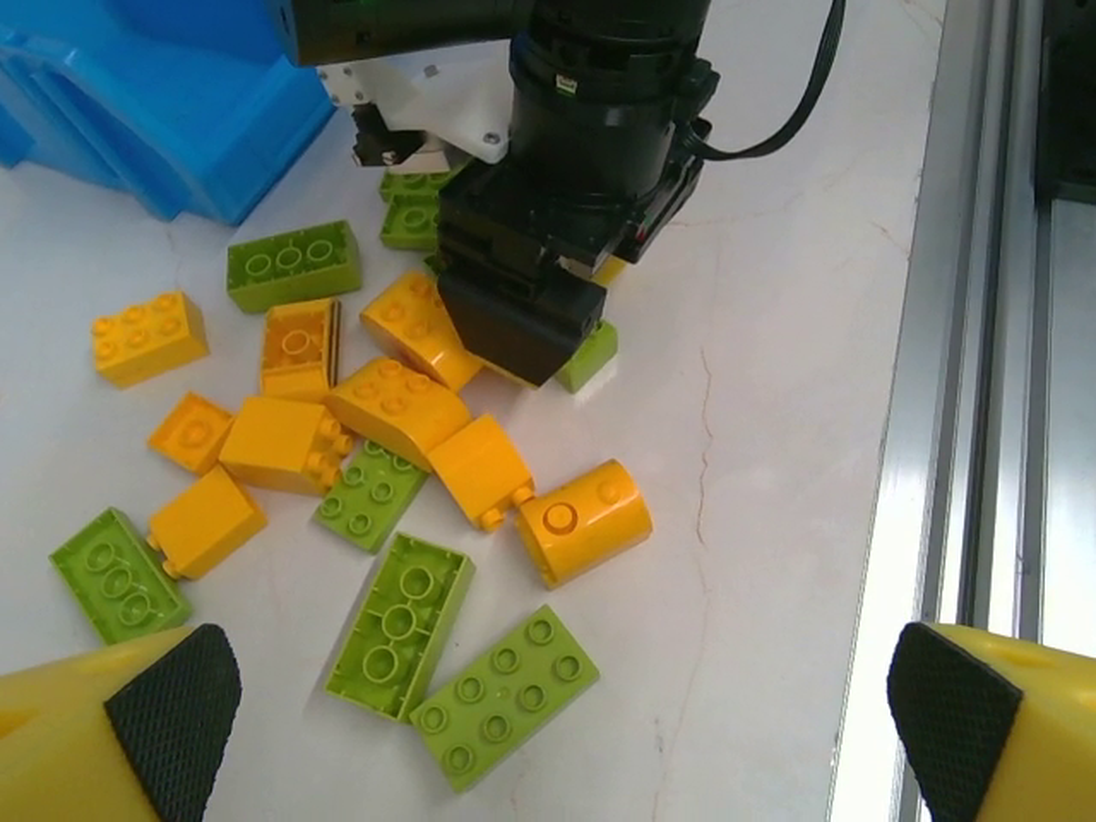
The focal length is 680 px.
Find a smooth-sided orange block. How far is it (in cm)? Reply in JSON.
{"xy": [576, 526], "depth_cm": 25.4}
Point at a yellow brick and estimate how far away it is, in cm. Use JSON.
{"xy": [154, 338], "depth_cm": 33.1}
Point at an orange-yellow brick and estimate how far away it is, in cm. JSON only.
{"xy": [389, 403], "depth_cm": 28.4}
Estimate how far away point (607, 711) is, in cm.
25.0
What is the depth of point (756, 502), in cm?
28.3
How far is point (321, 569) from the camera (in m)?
0.29
